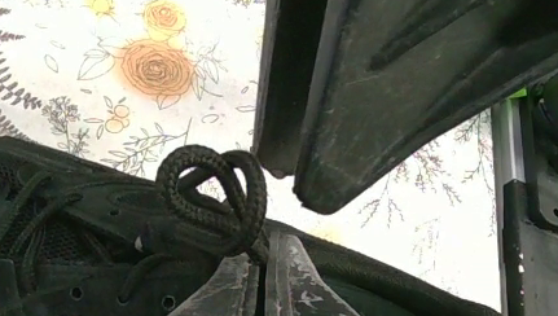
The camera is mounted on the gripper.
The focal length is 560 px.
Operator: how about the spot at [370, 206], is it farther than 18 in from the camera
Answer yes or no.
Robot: no
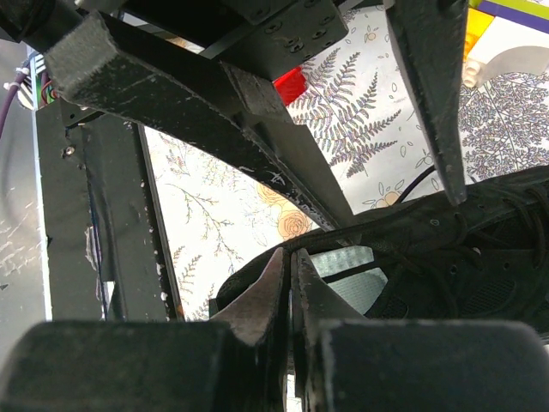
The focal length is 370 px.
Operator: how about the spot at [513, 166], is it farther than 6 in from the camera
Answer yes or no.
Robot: yes
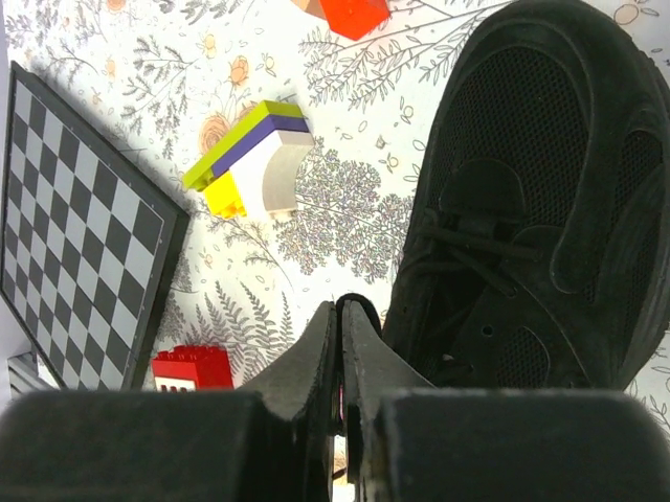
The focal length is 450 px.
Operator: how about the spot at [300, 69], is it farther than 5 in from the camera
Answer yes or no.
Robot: yes
